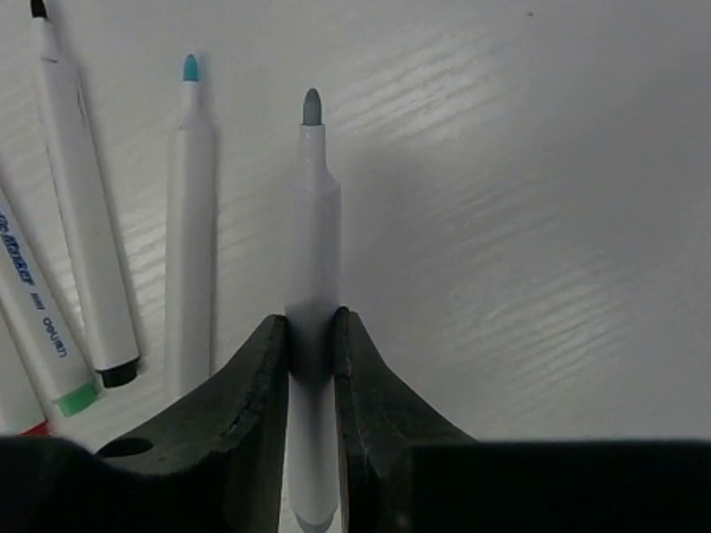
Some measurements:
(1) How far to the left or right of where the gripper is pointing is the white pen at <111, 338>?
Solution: Something like 6.1 centimeters left.
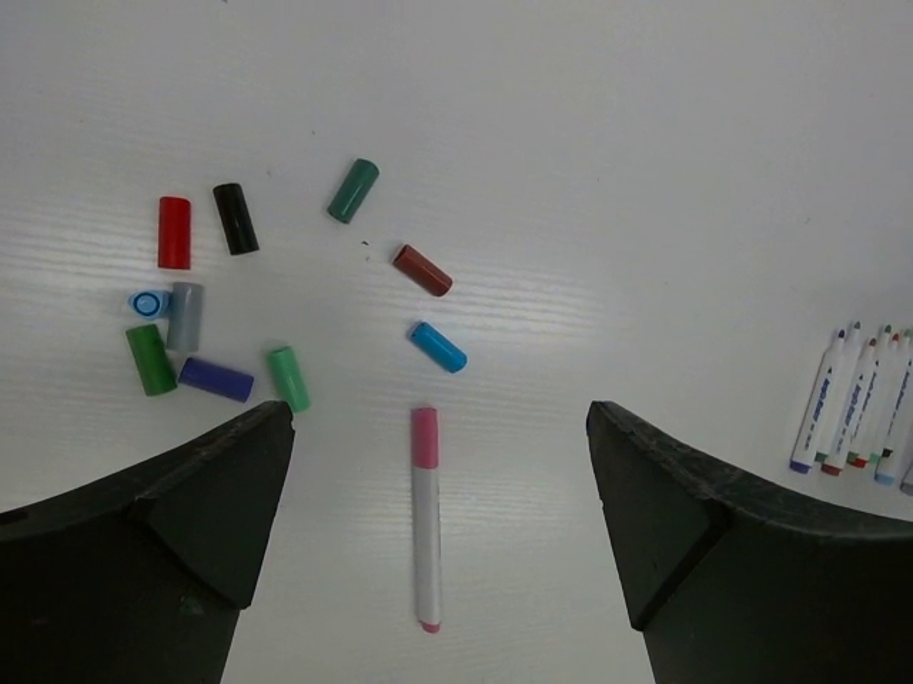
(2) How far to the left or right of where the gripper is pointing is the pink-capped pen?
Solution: Something like 1.2 centimeters left.
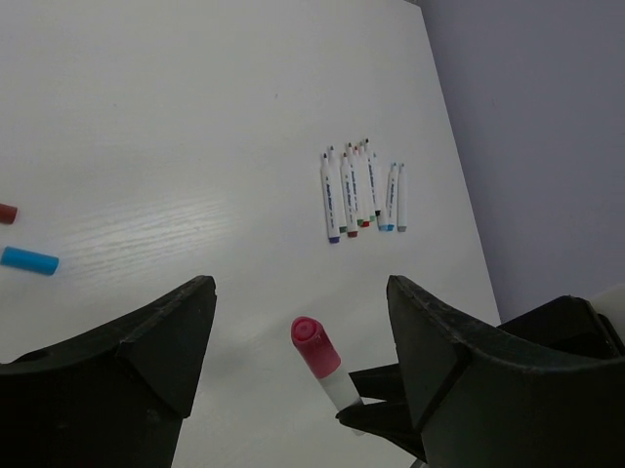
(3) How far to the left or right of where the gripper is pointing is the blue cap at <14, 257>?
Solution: Something like 18.7 centimeters left.
